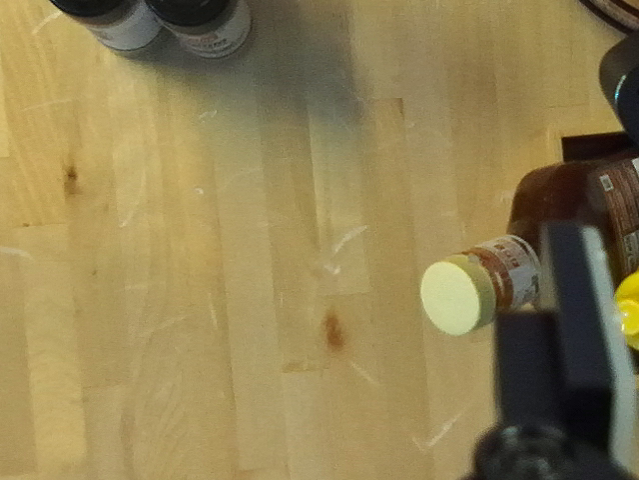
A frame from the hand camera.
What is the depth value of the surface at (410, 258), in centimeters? Roughly 62.2 cm.
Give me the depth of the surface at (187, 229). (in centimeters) Roughly 62.7 cm.
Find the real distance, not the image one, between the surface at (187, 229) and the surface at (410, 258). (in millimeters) Roughly 131 mm.
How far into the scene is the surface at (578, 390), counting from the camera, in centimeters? Roughly 11.9 cm.
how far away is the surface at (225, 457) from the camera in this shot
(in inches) Roughly 24.6 in.
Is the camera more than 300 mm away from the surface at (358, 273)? Yes.
